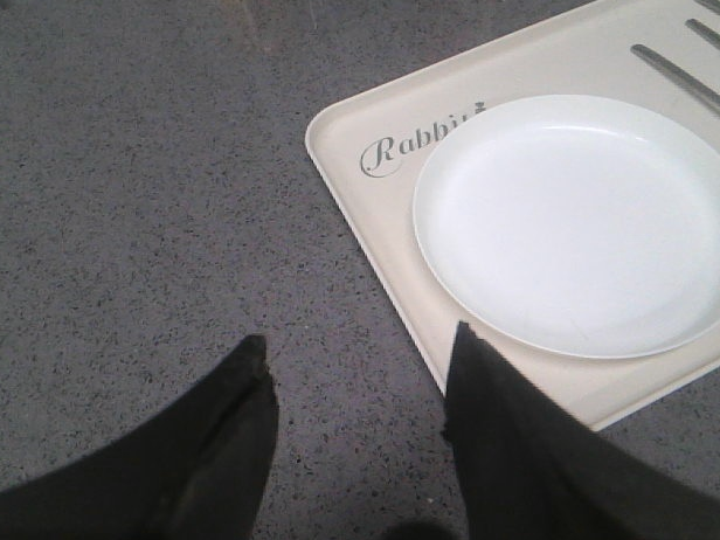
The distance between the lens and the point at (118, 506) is 0.064m.
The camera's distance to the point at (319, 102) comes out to 0.424m.
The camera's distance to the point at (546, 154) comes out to 0.367m.
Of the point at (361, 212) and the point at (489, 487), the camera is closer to the point at (489, 487).
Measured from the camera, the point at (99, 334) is 0.337m away.
